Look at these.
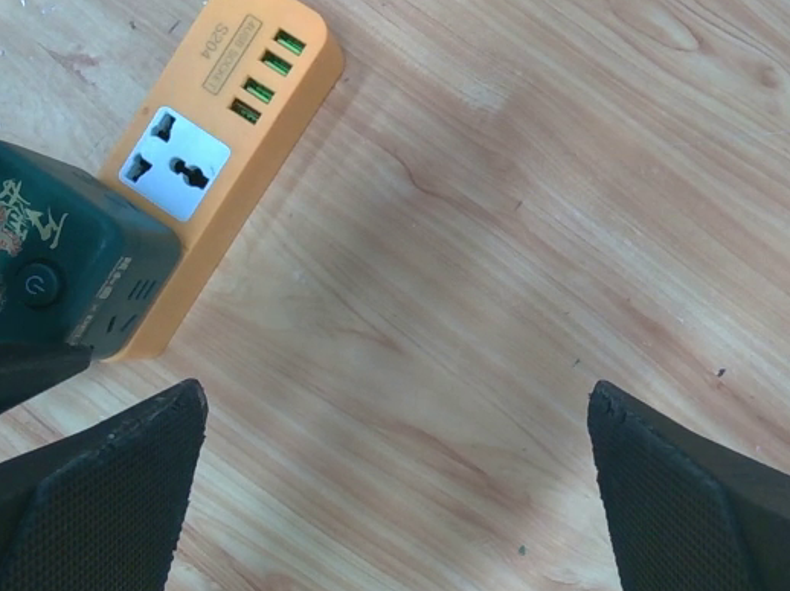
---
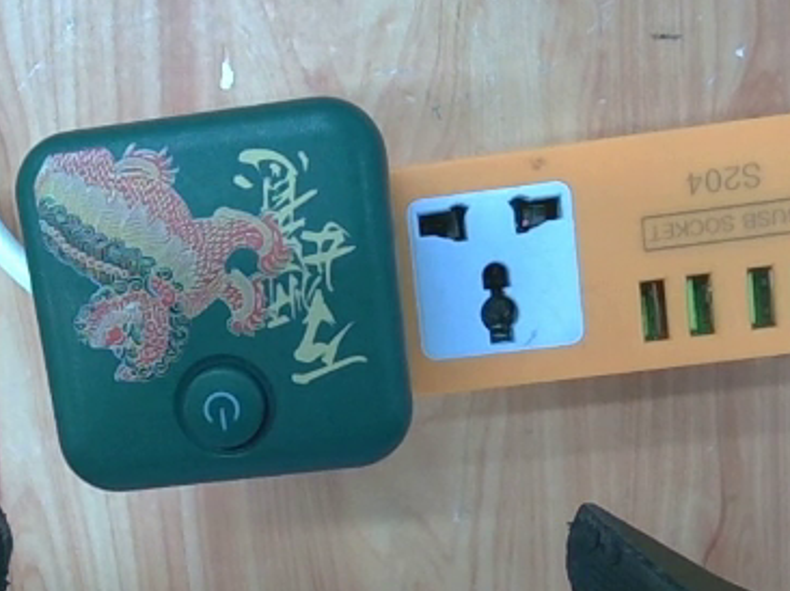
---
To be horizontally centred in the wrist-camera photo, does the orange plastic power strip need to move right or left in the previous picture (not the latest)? Right.
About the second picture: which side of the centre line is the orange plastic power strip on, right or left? Right.
